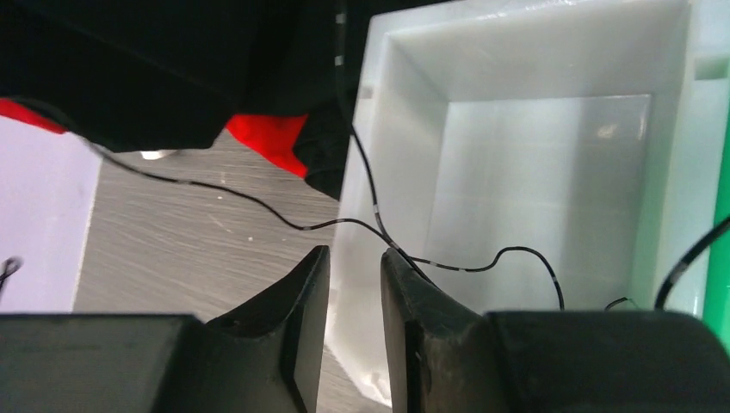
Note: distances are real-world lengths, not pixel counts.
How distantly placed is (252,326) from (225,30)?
152mm

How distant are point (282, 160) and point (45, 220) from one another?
42.8cm

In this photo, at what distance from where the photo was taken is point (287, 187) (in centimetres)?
28.5

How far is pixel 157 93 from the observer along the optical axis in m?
0.16

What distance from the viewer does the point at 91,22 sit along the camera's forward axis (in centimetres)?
11.7

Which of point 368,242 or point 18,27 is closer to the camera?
point 18,27

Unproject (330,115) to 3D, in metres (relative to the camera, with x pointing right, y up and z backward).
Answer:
(-0.019, 0.062, -0.242)

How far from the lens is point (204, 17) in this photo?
0.16 m

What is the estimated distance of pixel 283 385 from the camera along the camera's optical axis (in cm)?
6.4

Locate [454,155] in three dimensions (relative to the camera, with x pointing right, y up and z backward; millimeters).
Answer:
(55, 32, -216)

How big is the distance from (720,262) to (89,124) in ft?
0.73

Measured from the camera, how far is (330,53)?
0.756ft

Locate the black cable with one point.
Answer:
(516, 249)

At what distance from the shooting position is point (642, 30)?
124 millimetres

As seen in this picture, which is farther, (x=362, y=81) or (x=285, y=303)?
(x=362, y=81)

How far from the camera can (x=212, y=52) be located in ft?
0.56

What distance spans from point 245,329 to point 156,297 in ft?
1.14

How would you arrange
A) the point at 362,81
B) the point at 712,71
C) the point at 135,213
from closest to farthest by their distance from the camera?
the point at 712,71
the point at 362,81
the point at 135,213
